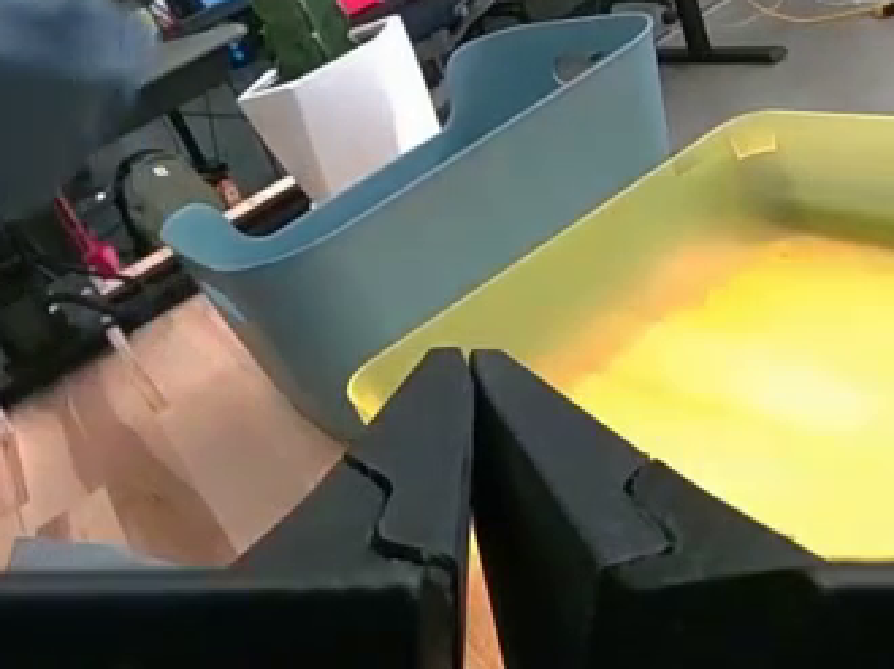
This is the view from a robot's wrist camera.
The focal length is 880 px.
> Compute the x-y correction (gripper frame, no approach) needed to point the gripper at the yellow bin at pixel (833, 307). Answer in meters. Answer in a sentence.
Move the gripper 0.182 m right and 0.110 m down.
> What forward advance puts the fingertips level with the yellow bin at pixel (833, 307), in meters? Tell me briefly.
Something like 0.256 m.
